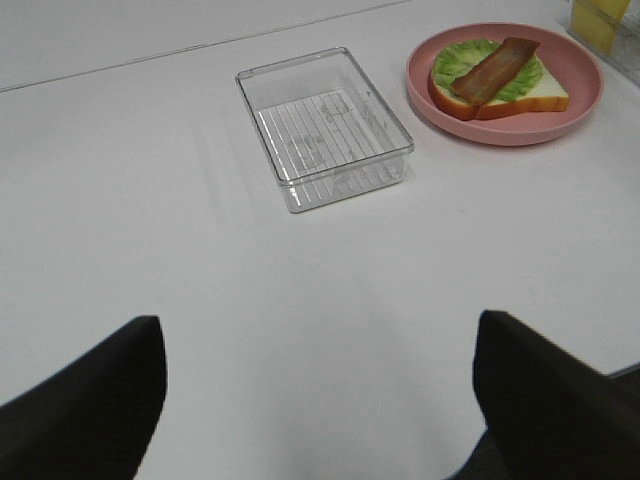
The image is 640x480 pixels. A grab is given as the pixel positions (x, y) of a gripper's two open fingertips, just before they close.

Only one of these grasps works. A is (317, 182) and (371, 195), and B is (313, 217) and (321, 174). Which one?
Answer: B

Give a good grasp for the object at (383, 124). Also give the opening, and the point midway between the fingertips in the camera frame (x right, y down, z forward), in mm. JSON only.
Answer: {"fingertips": [[353, 126], [397, 110]], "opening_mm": 54, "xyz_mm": [62, -108, 531]}

